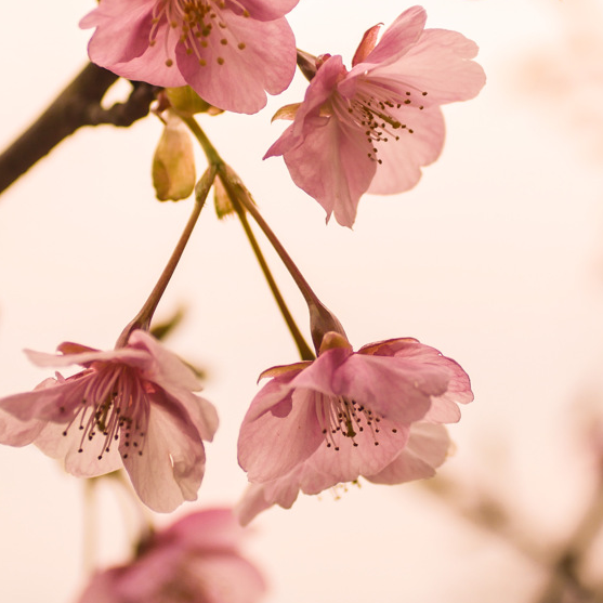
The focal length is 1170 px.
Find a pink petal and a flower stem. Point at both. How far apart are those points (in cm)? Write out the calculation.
Pink petal: pixel (332, 167), depth ≈ 14.9 cm
Flower stem: pixel (248, 205), depth ≈ 14.9 cm
Difference across the image ≈ 1.2 cm
Depth difference = 14.9 − 14.9 = 0.0 cm
Total distance = √(difference across the image² + depth difference²) = √(1.2² + 0.0²) = 1.2 cm
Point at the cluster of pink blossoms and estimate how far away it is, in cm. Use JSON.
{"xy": [306, 404], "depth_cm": 15.3}
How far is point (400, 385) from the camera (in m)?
0.142
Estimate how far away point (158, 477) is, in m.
0.153
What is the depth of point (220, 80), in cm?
14.7
